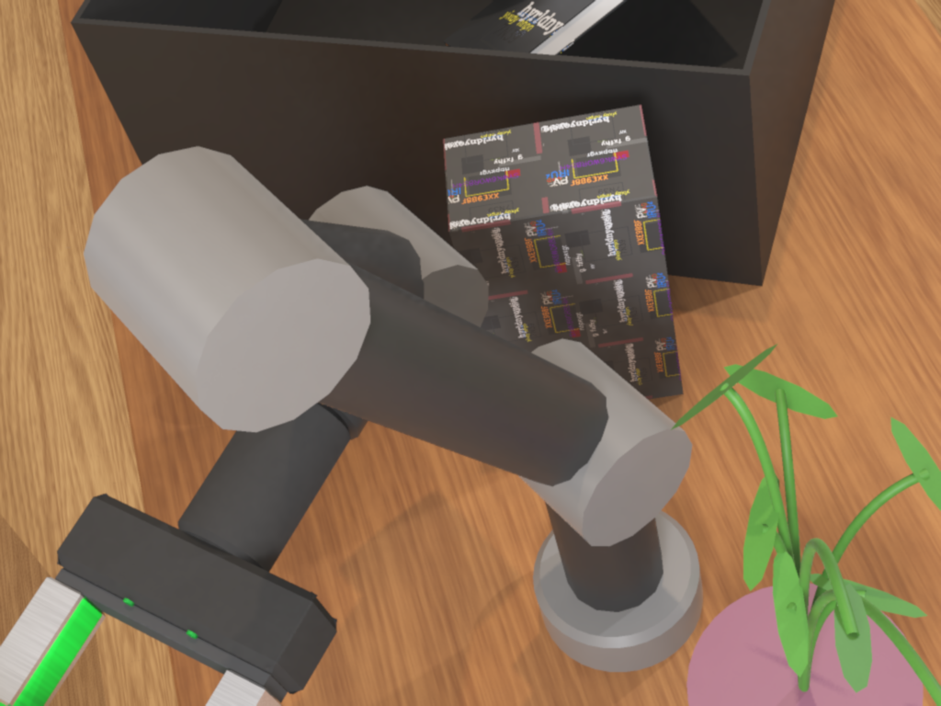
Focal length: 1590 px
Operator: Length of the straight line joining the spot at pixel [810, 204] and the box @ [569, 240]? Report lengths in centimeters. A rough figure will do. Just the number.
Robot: 24
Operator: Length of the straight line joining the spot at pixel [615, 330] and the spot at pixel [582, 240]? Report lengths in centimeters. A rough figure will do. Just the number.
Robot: 8
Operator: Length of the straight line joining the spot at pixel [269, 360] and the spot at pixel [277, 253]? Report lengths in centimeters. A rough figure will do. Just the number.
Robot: 4
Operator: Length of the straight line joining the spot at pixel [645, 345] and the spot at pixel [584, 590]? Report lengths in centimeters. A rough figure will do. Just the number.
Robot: 15
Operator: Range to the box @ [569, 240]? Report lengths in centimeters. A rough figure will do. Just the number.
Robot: 79
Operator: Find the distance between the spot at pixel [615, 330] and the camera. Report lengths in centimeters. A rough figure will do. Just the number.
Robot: 85
